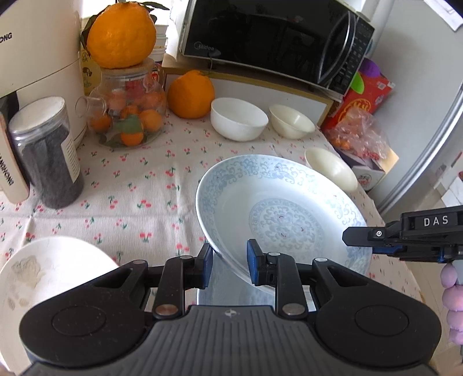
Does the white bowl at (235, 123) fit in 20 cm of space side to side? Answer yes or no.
Yes
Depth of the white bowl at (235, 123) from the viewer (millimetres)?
~352 mm
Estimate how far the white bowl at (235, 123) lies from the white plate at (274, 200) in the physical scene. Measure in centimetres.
~18.7 cm
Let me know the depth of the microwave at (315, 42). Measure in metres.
~0.381 m
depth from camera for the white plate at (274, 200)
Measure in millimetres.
~219 mm
